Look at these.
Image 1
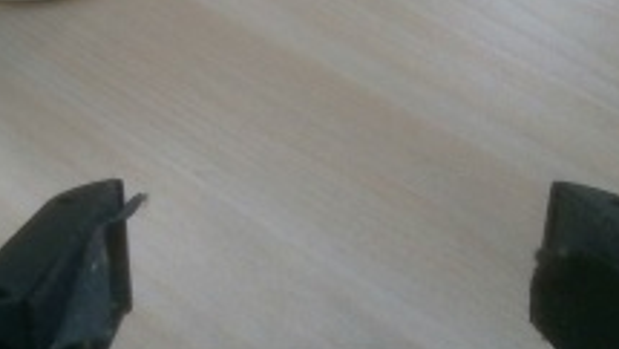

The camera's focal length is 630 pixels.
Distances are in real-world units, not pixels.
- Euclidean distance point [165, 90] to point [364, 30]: 61 mm.
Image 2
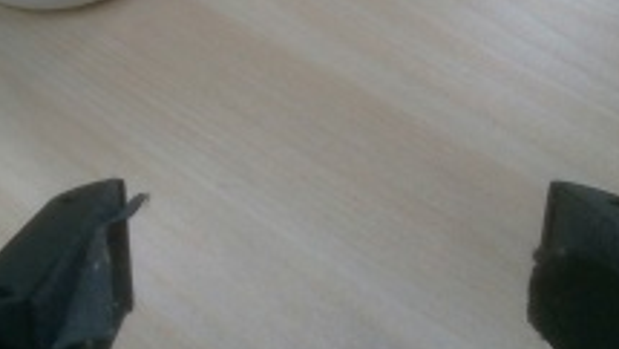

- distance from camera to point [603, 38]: 195 mm.
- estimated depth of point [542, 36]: 194 mm.
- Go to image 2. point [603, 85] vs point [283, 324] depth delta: 44 mm.
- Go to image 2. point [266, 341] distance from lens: 139 mm.
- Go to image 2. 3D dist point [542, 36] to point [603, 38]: 19 mm.
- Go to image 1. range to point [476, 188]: 160 mm.
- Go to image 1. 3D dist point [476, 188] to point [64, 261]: 114 mm.
